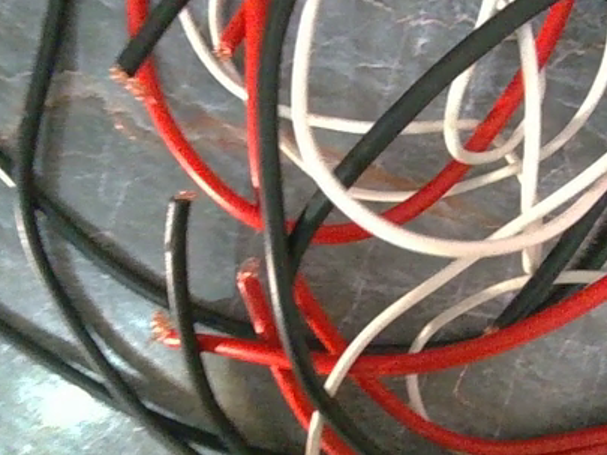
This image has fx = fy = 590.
1. Going by depth from the camera, is the point at x=242, y=110 the nearer one relative to the point at x=287, y=12? Yes or no?
No
2. If I'm looking through this camera, how far away is the point at x=207, y=279?
11 centimetres
3. What depth does the camera see the point at x=387, y=267 at?
11 centimetres
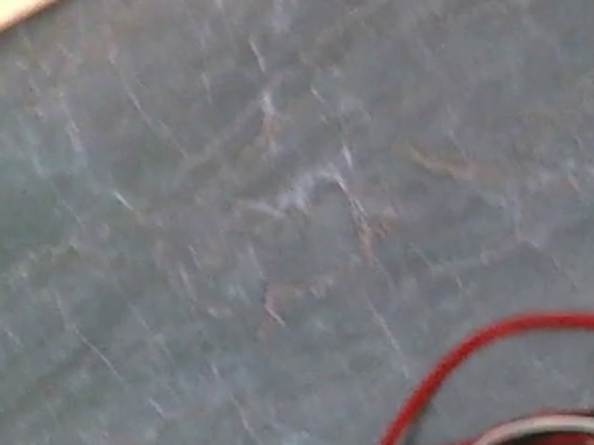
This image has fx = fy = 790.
4. Going by depth from the camera, is the point at x=410, y=375 the nearer one relative to the point at x=111, y=271? Yes or no?
Yes
5. If I'm looking through this camera, how far away is the point at x=540, y=113?
19 centimetres
6. What depth does the camera see the point at x=460, y=355 at?
18 centimetres
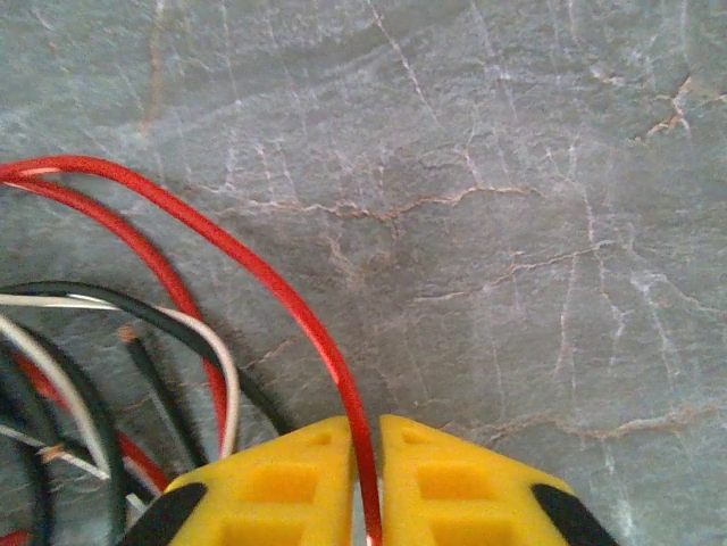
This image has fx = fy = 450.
7. Going by depth from the camera, is the point at x=345, y=498 the nearer one relative to the point at x=433, y=407? Yes or no?
Yes
8. If I'm looking through this camera, how far away is the point at x=615, y=482?
10 centimetres
9. What depth does the camera see the point at x=581, y=474 at?
10 centimetres
